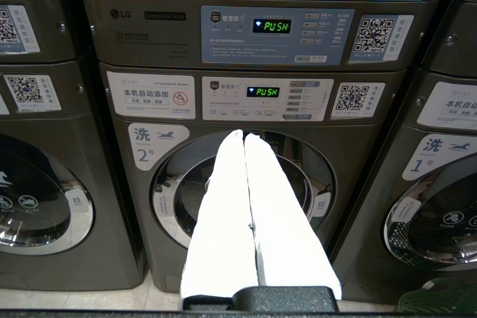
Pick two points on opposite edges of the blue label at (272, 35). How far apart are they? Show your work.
Actual size ≈ 27.8 cm
Edges: (201, 34), (346, 37)
Apparent size = √((346 - 201)² + (37 - 34)²) = 145 px
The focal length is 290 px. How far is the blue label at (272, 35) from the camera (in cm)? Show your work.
Depth = focal length × actual size / apparent size = 290 × 27.8 / 145 = 55.6 cm
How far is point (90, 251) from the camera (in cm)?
104.0
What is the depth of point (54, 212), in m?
0.909
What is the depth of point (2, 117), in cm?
67.8
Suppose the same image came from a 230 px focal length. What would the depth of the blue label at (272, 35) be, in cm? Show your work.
Depth = focal length × actual size / apparent size = 230 × 27.8 / 145 = 44.1 cm
